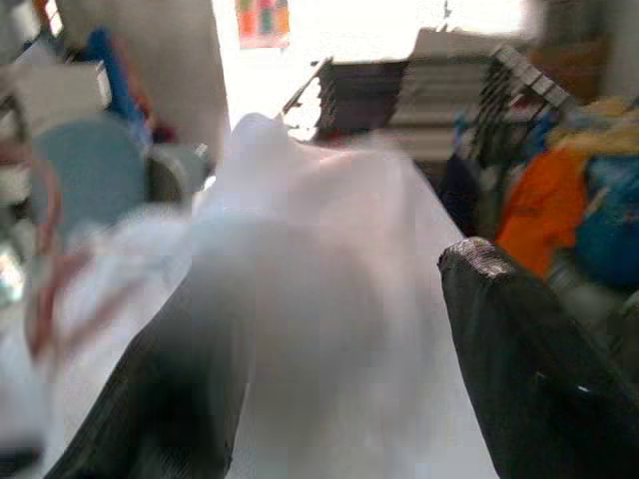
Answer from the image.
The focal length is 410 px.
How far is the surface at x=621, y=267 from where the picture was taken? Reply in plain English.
The surface at x=621, y=267 has a depth from the camera of 84.0 centimeters.

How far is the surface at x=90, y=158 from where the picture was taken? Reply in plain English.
The surface at x=90, y=158 has a depth from the camera of 94.4 centimeters.

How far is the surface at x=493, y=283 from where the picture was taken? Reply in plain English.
The surface at x=493, y=283 has a depth from the camera of 7.3 centimeters.

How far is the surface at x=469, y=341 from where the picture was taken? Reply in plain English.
The surface at x=469, y=341 has a depth from the camera of 8.1 centimeters.

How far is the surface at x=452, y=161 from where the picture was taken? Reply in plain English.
The surface at x=452, y=161 has a depth from the camera of 71.0 centimeters.

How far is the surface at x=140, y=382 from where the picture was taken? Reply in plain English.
The surface at x=140, y=382 has a depth from the camera of 6.1 centimeters.

